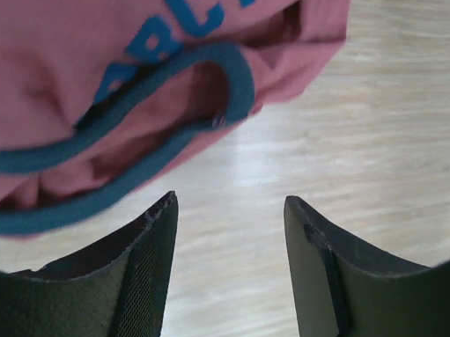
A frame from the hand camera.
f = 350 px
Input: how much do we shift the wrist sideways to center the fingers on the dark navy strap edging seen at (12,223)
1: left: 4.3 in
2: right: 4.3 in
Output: 1
